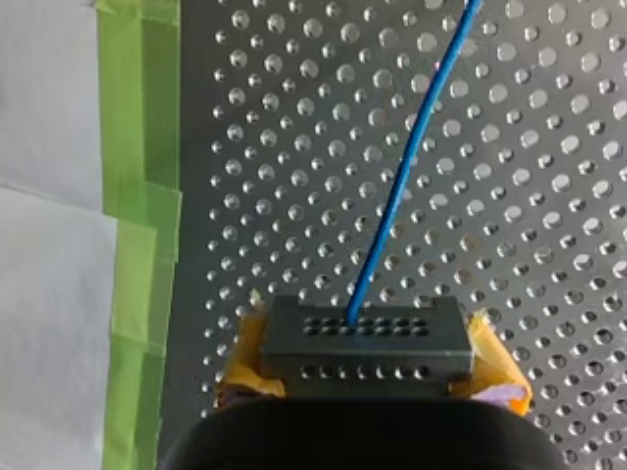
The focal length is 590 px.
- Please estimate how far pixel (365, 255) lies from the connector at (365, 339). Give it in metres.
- Roughly 0.224 metres in a straight line.
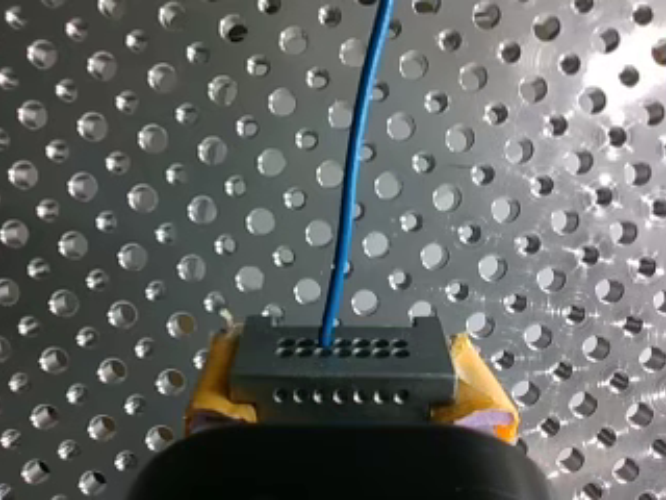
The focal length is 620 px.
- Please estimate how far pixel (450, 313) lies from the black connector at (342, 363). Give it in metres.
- Roughly 0.104 metres in a straight line.
